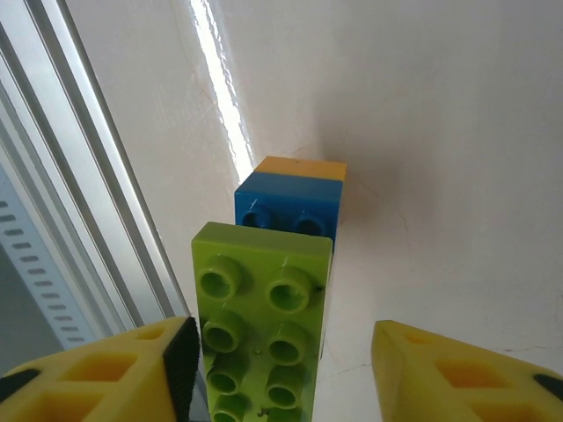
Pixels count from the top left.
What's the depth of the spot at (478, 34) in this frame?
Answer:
136 mm
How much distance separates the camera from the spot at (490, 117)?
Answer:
148 mm
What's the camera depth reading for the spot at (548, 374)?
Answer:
64 mm
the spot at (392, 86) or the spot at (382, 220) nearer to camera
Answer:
the spot at (392, 86)
